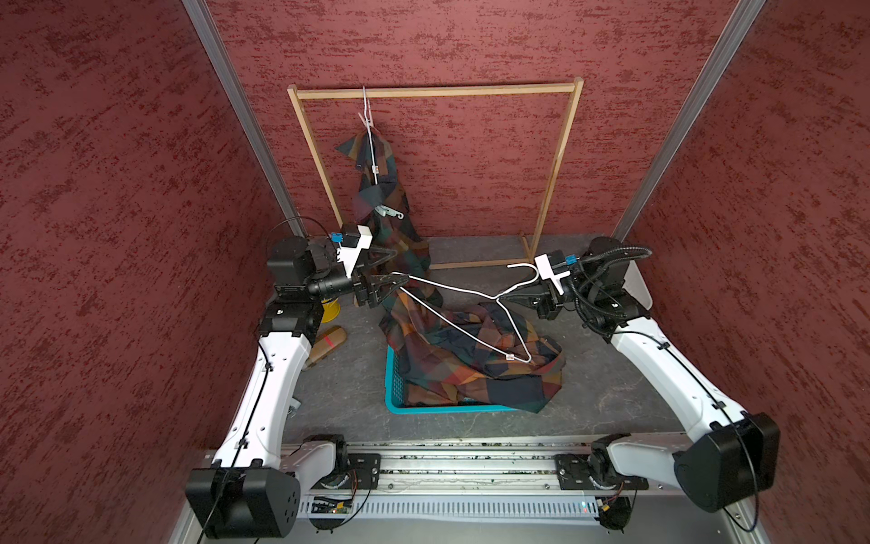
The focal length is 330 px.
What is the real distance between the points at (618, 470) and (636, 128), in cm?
87.4
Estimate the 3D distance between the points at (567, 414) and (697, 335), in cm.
41.1
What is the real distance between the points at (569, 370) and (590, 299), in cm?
41.6
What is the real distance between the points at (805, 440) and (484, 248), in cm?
89.8
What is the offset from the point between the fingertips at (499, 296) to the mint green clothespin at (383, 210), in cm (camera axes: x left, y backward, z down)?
23.4, -8.3, -17.6
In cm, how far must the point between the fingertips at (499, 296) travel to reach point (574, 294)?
13.6
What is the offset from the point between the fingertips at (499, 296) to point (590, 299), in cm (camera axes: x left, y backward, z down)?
-15.5, 3.9, 0.2
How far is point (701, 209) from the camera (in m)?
0.872
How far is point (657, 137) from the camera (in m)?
0.963
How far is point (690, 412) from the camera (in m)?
0.438
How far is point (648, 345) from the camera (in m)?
0.503
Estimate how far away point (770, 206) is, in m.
0.678
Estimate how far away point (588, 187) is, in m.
1.089
